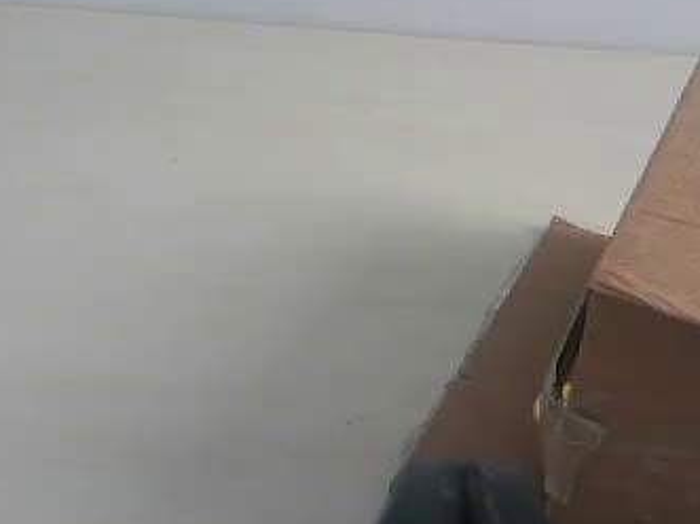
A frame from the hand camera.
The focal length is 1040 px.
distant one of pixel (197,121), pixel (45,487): pixel (197,121)
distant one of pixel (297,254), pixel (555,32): pixel (555,32)
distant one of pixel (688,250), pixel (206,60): pixel (206,60)
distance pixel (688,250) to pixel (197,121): 329 millimeters
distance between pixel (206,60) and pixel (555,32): 217 millimeters
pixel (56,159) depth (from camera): 519 millimeters
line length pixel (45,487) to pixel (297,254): 153 millimeters
